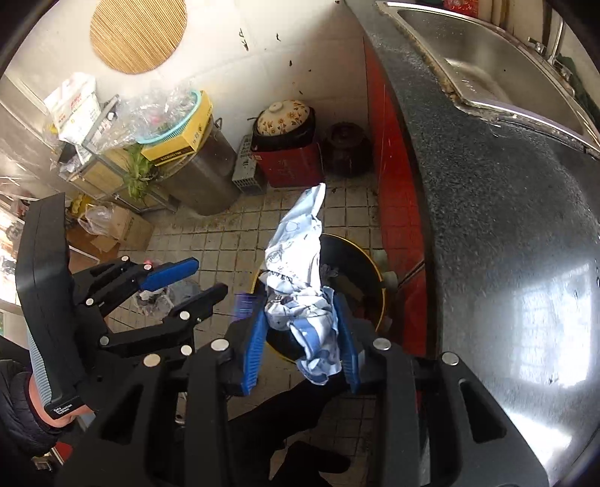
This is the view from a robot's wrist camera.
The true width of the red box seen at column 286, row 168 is 0.253 meters.
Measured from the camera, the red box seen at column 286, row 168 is 0.933 meters away.
